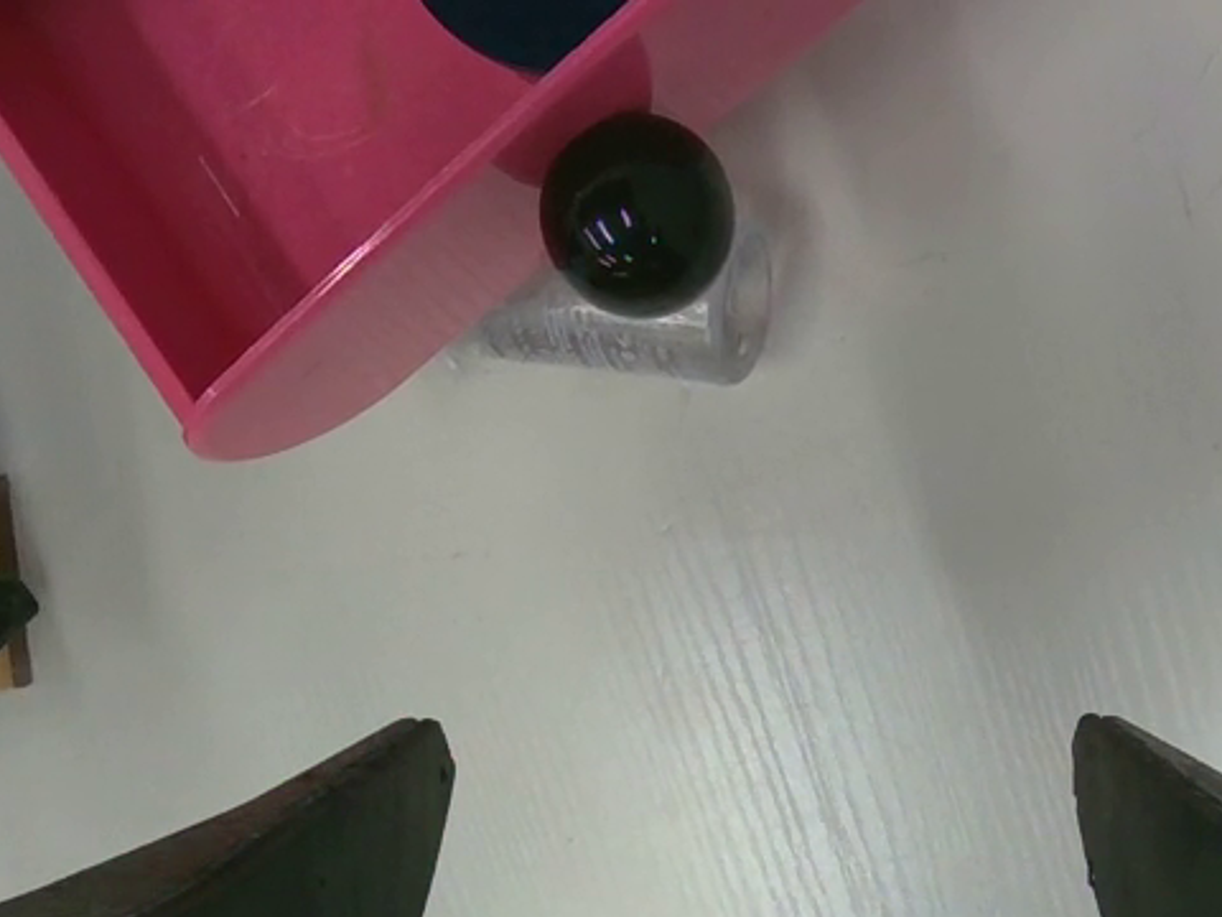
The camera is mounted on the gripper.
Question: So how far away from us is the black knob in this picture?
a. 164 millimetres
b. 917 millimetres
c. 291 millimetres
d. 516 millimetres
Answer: a

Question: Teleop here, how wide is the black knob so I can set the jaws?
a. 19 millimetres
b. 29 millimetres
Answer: b

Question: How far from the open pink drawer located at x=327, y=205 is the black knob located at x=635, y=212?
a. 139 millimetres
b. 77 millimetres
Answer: b

